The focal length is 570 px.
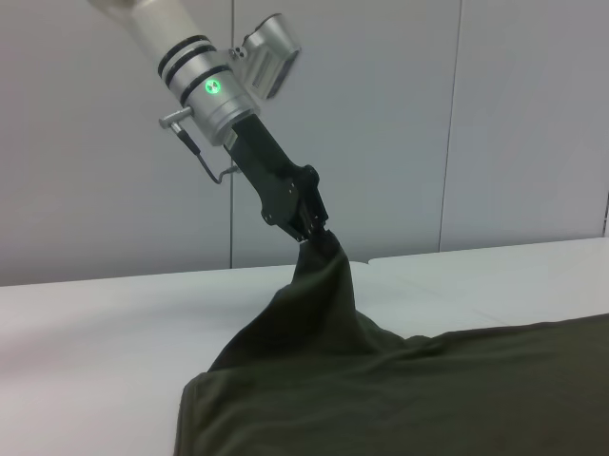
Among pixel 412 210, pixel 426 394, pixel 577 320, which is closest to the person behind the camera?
pixel 426 394

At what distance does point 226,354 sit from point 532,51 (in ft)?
2.670

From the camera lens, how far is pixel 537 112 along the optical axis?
106.8 cm

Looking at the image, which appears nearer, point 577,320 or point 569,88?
point 577,320

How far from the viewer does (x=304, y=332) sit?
21.69 inches

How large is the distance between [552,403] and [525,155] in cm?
71.4

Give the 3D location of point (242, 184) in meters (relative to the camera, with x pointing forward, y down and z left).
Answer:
(0.895, -0.070, 0.105)

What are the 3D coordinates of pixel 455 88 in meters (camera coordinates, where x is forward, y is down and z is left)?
(0.996, -0.243, -0.250)

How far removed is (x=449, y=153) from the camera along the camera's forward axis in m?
1.021

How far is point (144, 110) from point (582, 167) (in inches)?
32.69

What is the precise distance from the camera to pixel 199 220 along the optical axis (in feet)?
2.889

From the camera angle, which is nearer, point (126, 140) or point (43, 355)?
point (43, 355)

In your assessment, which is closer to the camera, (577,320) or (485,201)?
(577,320)

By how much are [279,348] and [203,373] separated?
84 millimetres

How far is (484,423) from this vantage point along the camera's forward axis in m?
0.419

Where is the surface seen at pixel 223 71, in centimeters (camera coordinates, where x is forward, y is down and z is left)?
(57.2, -15.7, 8.6)

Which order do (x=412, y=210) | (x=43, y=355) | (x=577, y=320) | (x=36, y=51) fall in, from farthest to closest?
(x=412, y=210) > (x=36, y=51) > (x=577, y=320) > (x=43, y=355)

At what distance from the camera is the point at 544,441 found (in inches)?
15.73

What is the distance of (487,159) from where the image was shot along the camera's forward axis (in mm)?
1052

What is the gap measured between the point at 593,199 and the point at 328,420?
3.124ft

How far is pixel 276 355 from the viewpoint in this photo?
53.3cm

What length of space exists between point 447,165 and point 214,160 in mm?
417

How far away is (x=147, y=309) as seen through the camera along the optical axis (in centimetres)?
67.3
